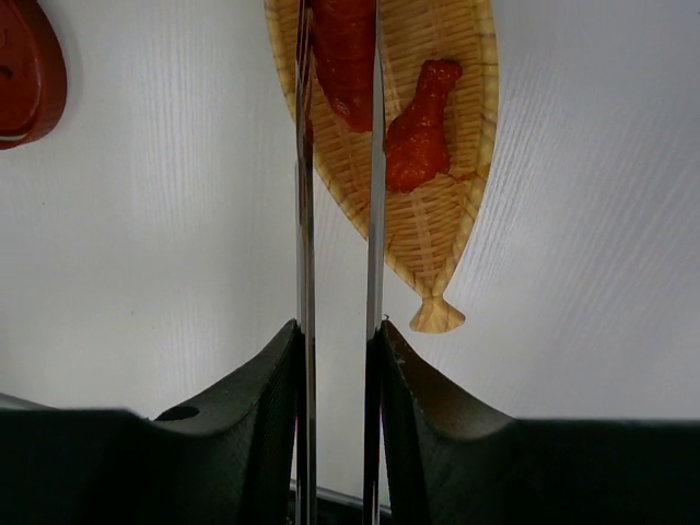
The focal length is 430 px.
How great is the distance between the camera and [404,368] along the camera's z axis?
0.098 meters

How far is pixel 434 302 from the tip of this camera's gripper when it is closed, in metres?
0.107

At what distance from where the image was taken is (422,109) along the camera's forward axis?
22.0 centimetres

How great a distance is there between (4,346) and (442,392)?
48.0cm

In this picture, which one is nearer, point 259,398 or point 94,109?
point 259,398

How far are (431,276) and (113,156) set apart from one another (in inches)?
9.06

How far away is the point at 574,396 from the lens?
0.321 metres

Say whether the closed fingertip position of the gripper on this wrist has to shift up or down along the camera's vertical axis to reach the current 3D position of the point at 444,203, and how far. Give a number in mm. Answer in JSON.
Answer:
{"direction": "up", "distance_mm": 56}

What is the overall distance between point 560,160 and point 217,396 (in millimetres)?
236

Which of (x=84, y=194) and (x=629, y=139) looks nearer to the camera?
(x=629, y=139)

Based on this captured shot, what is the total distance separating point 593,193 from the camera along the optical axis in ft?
0.820

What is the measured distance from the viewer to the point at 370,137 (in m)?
0.247

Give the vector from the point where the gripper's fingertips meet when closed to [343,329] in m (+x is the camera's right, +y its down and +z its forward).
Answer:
(-0.001, 0.028, 0.179)

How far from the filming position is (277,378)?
91 millimetres

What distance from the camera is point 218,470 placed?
50 mm

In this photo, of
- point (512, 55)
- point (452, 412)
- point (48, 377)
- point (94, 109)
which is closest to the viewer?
point (452, 412)

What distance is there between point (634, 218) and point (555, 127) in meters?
0.075

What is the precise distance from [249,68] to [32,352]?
0.352 meters

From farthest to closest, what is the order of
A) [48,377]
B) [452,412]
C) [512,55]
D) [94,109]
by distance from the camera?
[48,377], [94,109], [512,55], [452,412]

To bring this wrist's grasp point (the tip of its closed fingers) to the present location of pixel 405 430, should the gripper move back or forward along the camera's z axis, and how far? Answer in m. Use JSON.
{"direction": "back", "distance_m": 0.077}

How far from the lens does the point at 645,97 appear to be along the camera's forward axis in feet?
0.731

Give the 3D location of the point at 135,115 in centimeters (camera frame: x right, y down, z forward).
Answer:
(-14.0, -9.8, 27.7)

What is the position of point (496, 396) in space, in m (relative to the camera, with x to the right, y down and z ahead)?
(0.114, 0.102, 0.333)

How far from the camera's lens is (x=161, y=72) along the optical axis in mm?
261

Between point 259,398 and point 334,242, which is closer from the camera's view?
point 259,398

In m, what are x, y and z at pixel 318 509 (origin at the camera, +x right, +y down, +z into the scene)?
(-0.032, 0.249, 0.436)

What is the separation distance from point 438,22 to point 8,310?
1.394 feet
